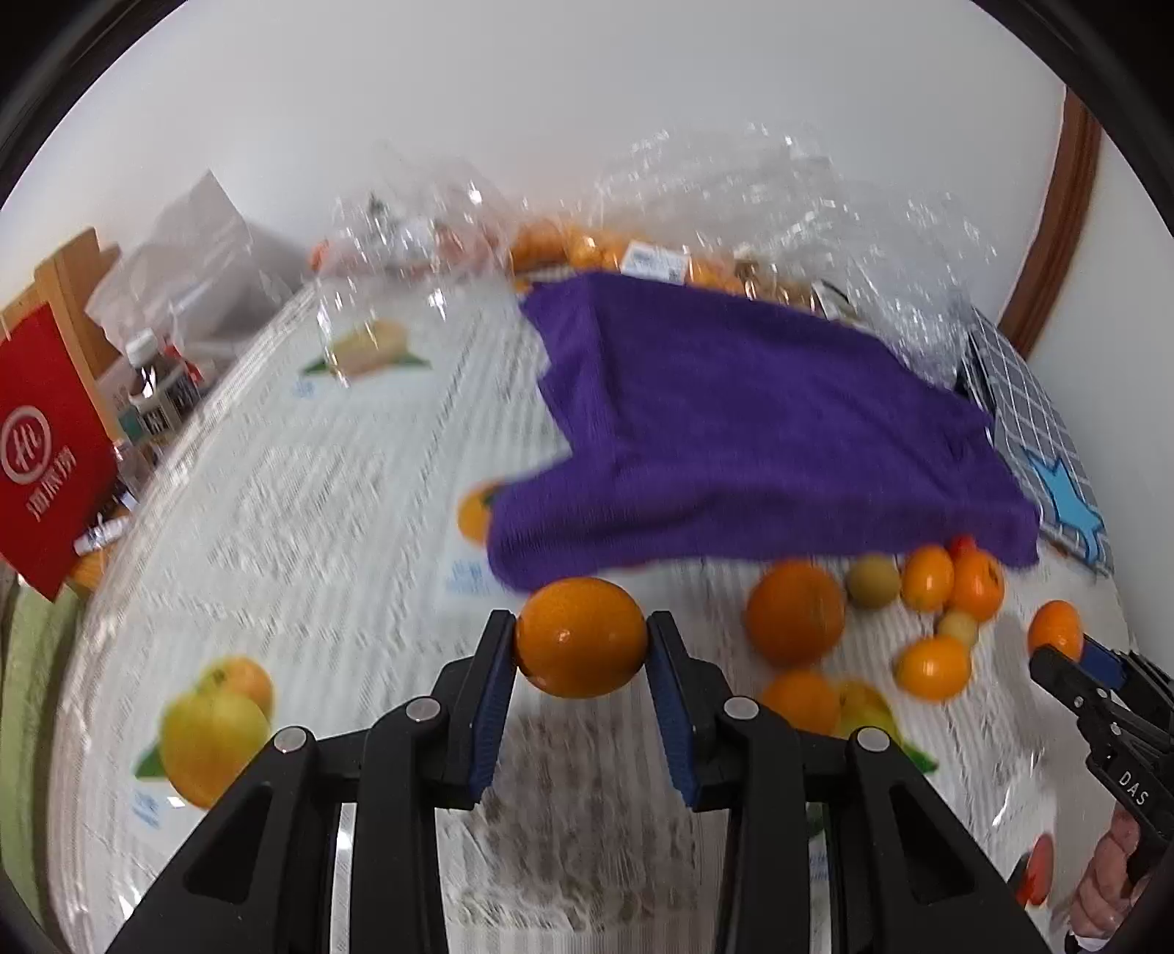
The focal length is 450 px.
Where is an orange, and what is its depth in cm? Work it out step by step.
Location: (580, 637)
Endpoints: (515, 638), (646, 638)
Size in the image = 646 - 515 = 131 px
True size: about 3.2 cm
Distance = focal length * true size / size in the image = 450 * 3.2 / 131 = 11.0 cm
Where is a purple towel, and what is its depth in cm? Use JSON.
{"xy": [723, 425], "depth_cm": 24.6}
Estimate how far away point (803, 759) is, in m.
0.065
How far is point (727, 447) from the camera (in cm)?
23.3
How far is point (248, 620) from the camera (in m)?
0.140
